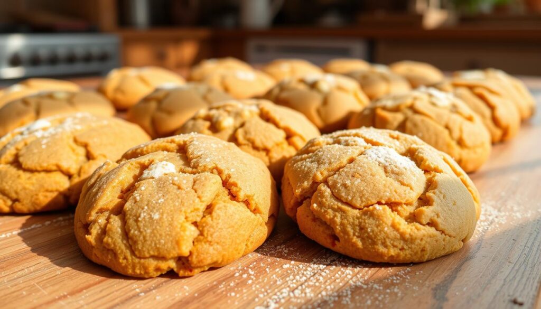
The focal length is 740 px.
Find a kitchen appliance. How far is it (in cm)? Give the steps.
Pixel: (306, 48)
Opposite edges: (246, 49), (368, 48)
Apparent span = sqrt((368 - 246)**2 + (49 - 48)**2) = 122 px
True span ~ 58.0 cm
Depth = focal length * true span / apparent span = 740 * 58.0 / 122 = 351.8 cm
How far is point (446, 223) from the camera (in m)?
1.080
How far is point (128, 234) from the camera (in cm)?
103.8
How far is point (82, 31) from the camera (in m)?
3.011
